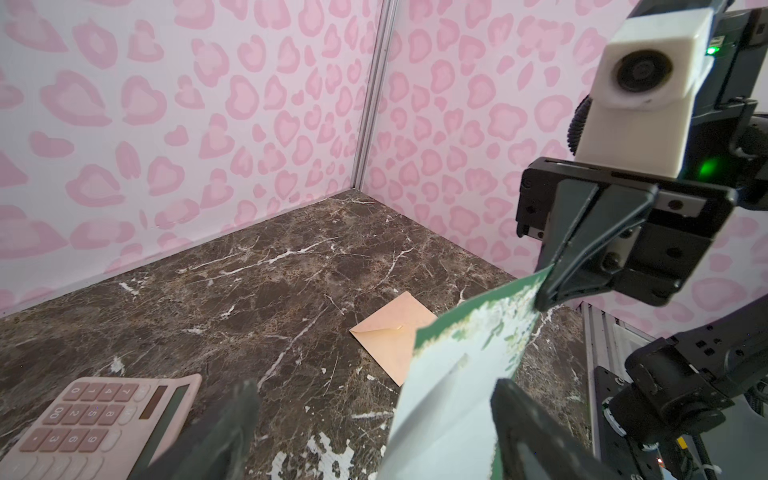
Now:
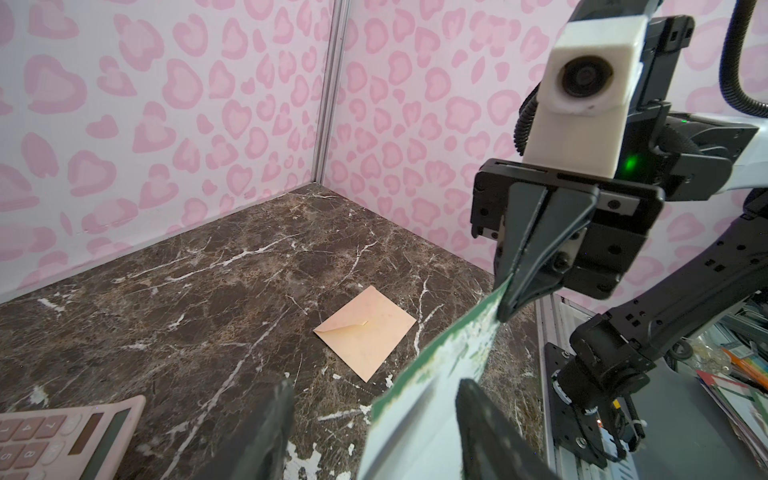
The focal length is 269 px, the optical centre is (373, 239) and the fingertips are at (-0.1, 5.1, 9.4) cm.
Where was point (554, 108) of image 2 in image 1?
[608, 104]
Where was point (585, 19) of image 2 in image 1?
[645, 15]
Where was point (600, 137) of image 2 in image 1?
[660, 134]
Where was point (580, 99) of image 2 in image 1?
[636, 94]
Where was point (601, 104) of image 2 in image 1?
[659, 98]
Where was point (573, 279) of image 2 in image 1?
[624, 282]
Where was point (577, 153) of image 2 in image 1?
[634, 151]
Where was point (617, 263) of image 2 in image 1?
[676, 268]
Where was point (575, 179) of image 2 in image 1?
[631, 178]
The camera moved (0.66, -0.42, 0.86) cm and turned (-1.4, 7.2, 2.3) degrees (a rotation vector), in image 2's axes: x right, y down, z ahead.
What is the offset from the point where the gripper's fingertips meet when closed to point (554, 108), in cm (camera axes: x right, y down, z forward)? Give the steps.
In image 1: (608, 104)
Lens distortion: small
With the camera's turn undone = (608, 104) rotated by (1.4, -7.2, -2.3) degrees = (551, 101)
Shift in y = 101 - 108 = -7 px, too small to triangulate
Depth by eye ≈ 13.6 cm
Right of the camera ≈ 9.2 cm
Down from the camera ≈ -6.2 cm
Offset = (right, down, depth) - fingertips = (9.2, -6.2, 13.6) - (-0.1, 5.1, 9.4) = (9.3, -11.3, 4.2) cm
Between the fingers? no
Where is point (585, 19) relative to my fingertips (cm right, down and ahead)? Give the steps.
In image 1: (645, 15)
Lens distortion: small
With the camera's turn undone = (645, 15) rotated by (1.4, -7.2, -2.3) degrees = (580, 19)
Shift in x = 580 - 585 = -5 px, too small to triangulate
Depth by eye ≈ 12.2 cm
Right of the camera ≈ 9.7 cm
Down from the camera ≈ -9.3 cm
Offset = (right, down, depth) - fingertips = (9.7, -9.3, 12.2) - (-0.1, 5.1, 9.4) = (9.8, -14.4, 2.8) cm
Between the fingers? no
